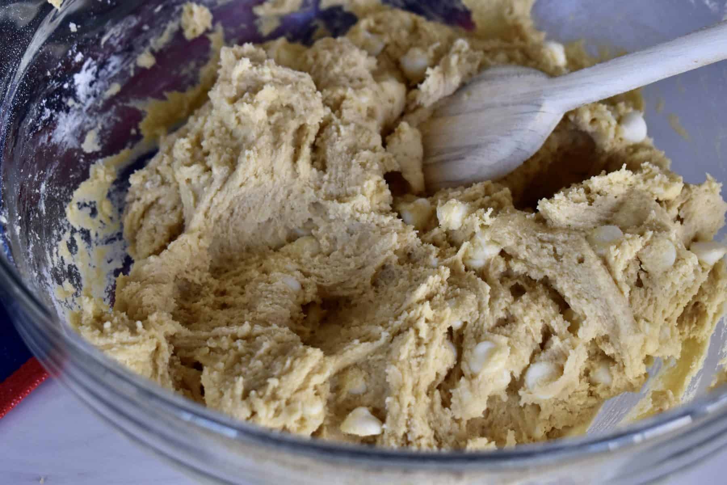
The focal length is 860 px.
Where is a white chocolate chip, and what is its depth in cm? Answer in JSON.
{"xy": [361, 423], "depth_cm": 23.9}
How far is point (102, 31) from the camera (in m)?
0.307
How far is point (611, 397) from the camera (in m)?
0.275
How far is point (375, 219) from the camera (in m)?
0.277
